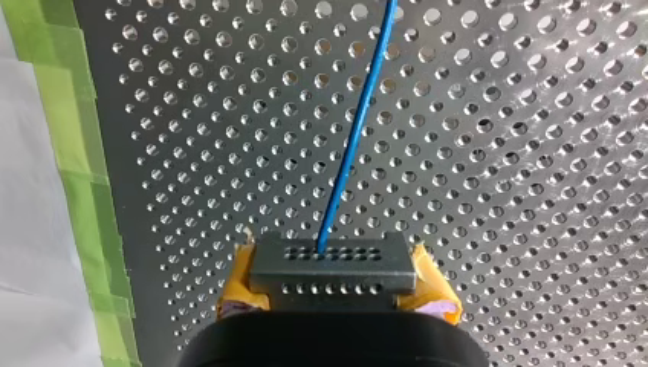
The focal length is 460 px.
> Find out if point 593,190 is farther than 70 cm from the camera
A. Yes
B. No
B.
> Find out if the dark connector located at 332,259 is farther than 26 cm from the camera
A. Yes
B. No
B.
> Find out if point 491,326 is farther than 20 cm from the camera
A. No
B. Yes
B.
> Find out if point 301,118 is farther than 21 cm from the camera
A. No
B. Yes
B.
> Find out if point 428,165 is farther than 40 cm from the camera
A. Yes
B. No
B.
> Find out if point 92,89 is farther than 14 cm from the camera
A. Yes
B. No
A.
